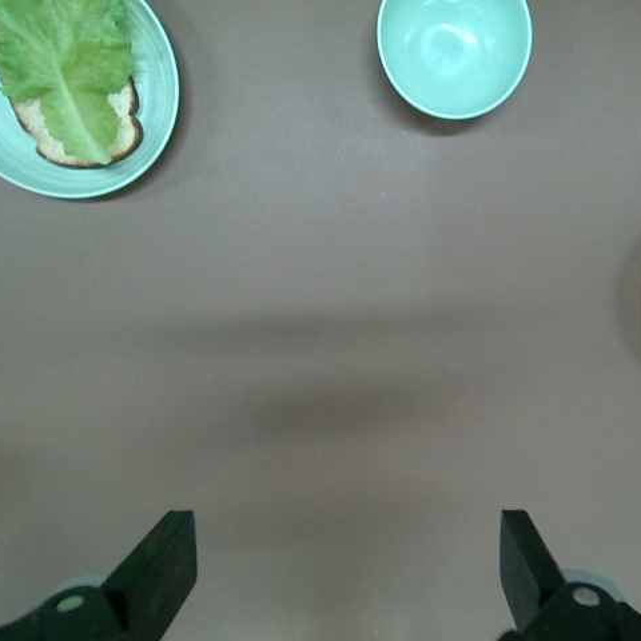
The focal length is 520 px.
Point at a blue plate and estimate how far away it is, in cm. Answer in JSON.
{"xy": [453, 54], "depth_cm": 48.2}
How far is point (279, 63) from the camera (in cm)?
47.5
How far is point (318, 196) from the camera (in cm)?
50.3
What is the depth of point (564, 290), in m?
0.548
